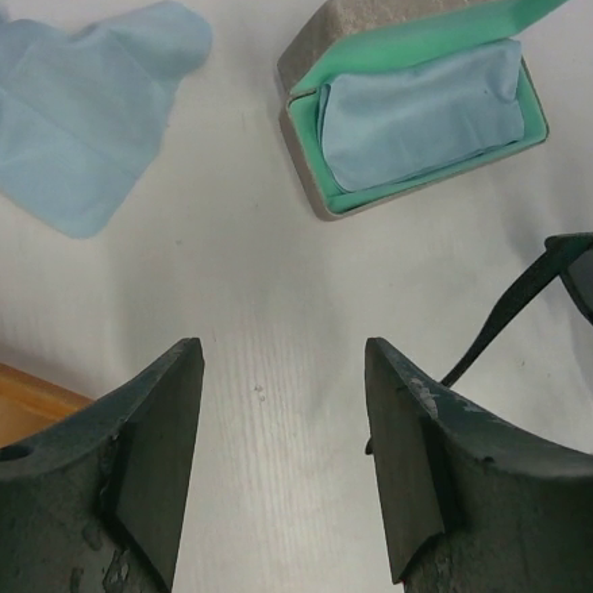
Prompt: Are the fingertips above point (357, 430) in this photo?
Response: Yes.

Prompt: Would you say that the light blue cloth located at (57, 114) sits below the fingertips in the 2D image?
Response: No.

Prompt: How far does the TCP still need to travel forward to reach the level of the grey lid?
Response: 0.139 meters.

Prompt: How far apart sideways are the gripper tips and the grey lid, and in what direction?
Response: Right: 0.049 meters.

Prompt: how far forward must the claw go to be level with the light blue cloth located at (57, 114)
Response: 0.125 meters.

